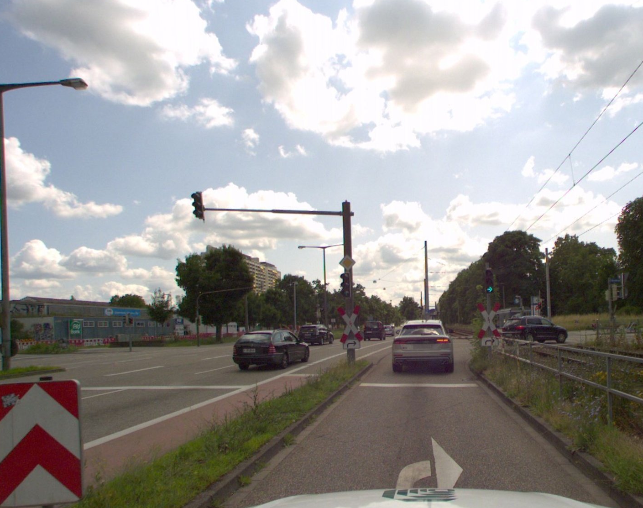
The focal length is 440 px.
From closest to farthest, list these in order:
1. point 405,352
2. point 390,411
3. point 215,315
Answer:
1. point 390,411
2. point 405,352
3. point 215,315

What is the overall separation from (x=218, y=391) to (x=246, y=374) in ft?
12.5

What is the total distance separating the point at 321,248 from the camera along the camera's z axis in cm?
5014

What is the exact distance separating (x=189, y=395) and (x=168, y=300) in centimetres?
5372

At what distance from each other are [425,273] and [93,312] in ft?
176

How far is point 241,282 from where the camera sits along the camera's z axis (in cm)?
5634

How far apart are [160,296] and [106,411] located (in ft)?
180

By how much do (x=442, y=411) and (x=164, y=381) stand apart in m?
9.18

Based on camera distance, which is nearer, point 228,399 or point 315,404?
point 315,404

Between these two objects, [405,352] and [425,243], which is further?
[425,243]

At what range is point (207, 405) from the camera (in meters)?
9.12

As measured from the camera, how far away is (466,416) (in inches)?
267

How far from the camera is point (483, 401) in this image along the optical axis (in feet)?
26.4

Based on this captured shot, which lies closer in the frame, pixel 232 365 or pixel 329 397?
pixel 329 397

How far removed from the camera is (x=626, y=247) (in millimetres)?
57160

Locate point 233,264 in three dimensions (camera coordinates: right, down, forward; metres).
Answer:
(-10.29, 1.58, 58.07)

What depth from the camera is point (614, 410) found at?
513cm

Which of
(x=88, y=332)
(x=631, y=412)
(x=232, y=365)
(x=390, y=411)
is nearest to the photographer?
(x=631, y=412)

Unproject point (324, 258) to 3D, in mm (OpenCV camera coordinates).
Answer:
(573, 557, 49847)

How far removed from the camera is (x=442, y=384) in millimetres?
10675

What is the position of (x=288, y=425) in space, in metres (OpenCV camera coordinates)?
(-0.45, 2.32, 6.03)

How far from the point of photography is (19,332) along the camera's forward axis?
209ft

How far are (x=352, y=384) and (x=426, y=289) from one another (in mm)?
39377
